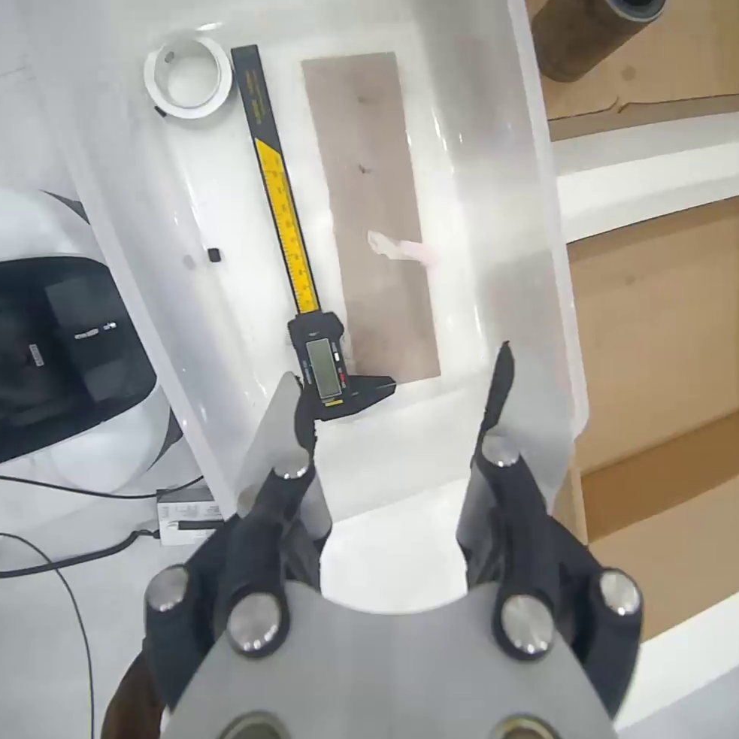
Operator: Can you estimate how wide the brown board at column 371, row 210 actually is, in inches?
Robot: Edge to edge, the brown board at column 371, row 210 spans 2.3 in.
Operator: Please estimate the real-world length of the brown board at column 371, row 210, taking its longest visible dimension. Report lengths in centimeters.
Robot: The maximum extent of the brown board at column 371, row 210 is roughly 21.0 cm.
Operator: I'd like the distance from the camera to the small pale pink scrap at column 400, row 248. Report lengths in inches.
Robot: From where the picture was taken, the small pale pink scrap at column 400, row 248 is about 9.8 in away.
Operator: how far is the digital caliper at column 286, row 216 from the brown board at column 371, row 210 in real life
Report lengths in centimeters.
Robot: As the crow flies, the brown board at column 371, row 210 to the digital caliper at column 286, row 216 is 5.5 cm.
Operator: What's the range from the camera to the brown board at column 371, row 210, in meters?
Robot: Relative to the camera, the brown board at column 371, row 210 sits at a depth of 0.238 m.
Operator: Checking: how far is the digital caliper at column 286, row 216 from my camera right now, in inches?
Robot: The digital caliper at column 286, row 216 sits 8.8 in from the camera.
